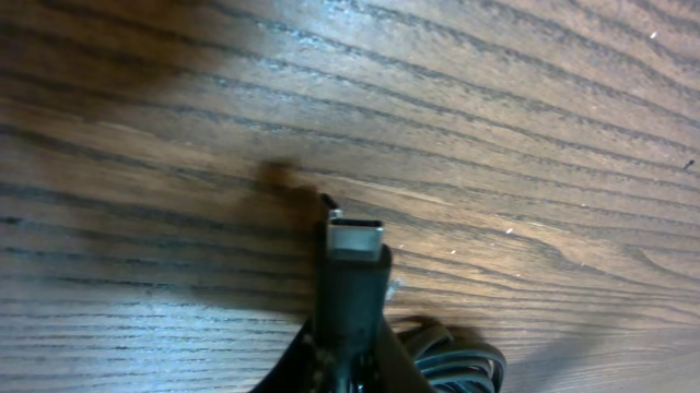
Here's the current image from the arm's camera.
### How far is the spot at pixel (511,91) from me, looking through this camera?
78 millimetres.

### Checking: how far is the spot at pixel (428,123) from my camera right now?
75 millimetres.

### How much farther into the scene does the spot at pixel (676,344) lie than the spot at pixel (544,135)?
178 millimetres.

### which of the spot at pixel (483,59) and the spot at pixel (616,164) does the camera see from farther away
The spot at pixel (616,164).

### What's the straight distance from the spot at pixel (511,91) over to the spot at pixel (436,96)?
19 millimetres.

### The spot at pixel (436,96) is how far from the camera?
72 millimetres.

